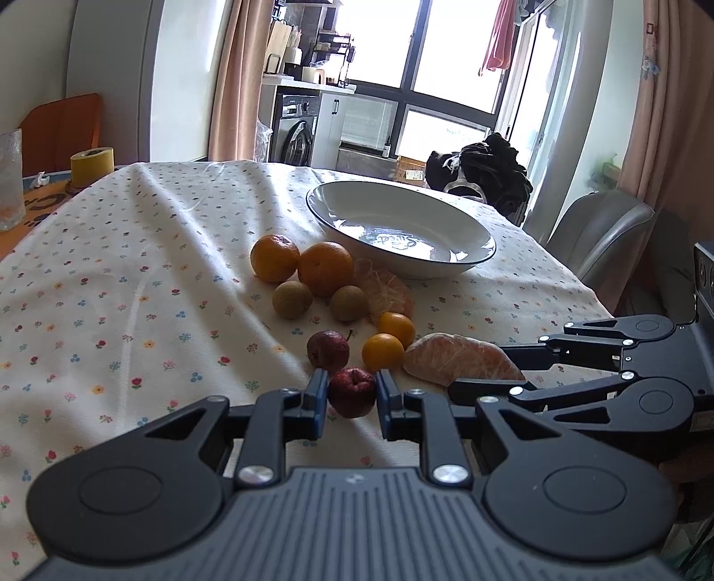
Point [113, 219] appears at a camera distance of 11.8 inches.
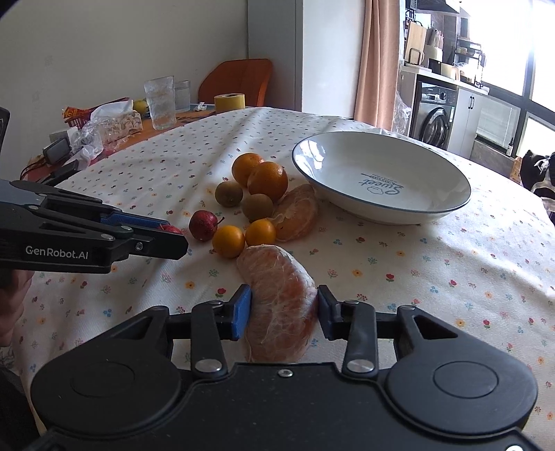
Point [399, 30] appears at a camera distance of 36.7 inches.
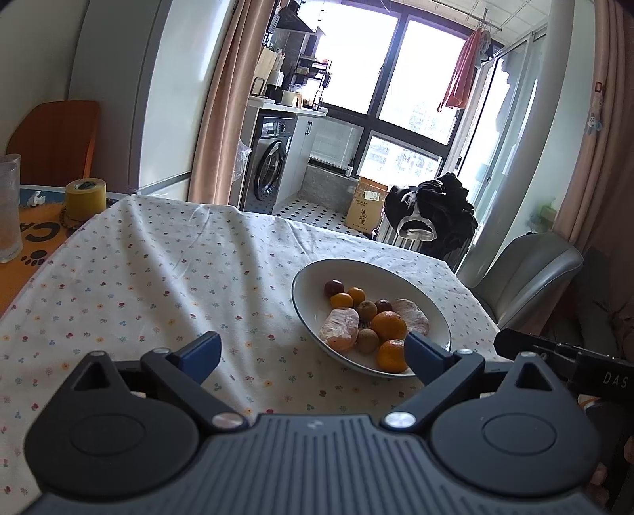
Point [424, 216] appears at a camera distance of 49.4 inches.
